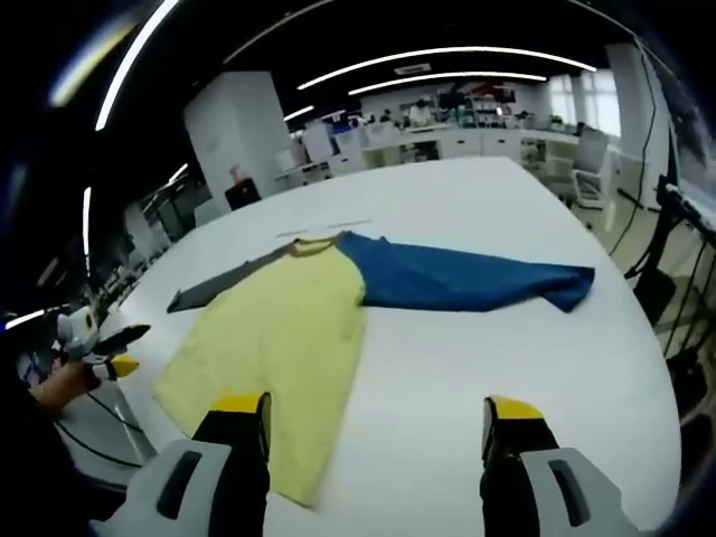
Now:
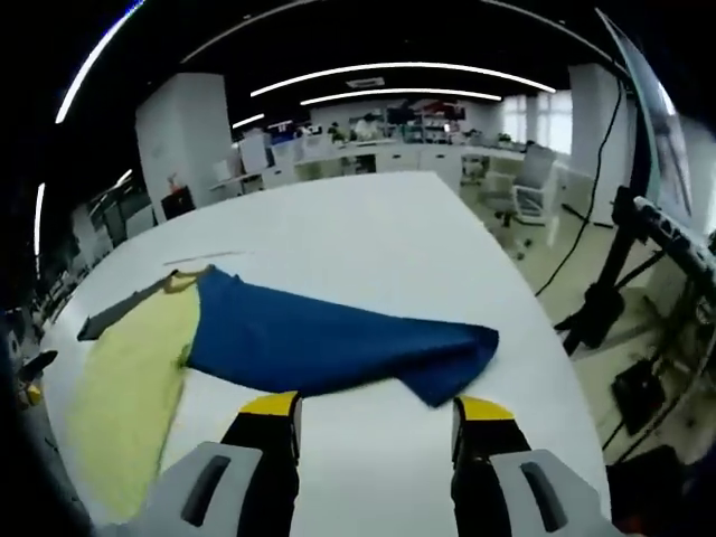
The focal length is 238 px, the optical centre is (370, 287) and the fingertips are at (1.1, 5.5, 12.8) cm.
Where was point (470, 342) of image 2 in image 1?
[576, 276]
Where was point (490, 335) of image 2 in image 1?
[588, 271]
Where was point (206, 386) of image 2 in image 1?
[393, 317]
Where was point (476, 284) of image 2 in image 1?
[567, 243]
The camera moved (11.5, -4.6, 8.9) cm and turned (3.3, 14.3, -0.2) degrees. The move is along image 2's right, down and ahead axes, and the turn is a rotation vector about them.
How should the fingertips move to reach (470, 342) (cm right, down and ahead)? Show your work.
Same point in image 1: (576, 276)
Lens distortion: too large to triangulate
Depth by eye ~ 18.5 cm
Right of the camera ~ 8.4 cm
Down from the camera ~ 4.7 cm
Offset = (right, down, depth) - fingertips = (8.4, 4.7, 18.5) - (1.1, 5.5, 12.8) = (7.3, -0.8, 5.7) cm
Would closing now pinch that exact spot? no
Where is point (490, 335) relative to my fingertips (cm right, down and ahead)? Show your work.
Same point in image 1: (588, 271)
Lens distortion: too large to triangulate
Depth by eye ~ 18.7 cm
Right of the camera ~ 10.5 cm
Down from the camera ~ 4.1 cm
Offset = (right, down, depth) - fingertips = (10.5, 4.1, 18.7) - (1.1, 5.5, 12.8) = (9.4, -1.4, 5.9) cm
Would closing now pinch that exact spot? no
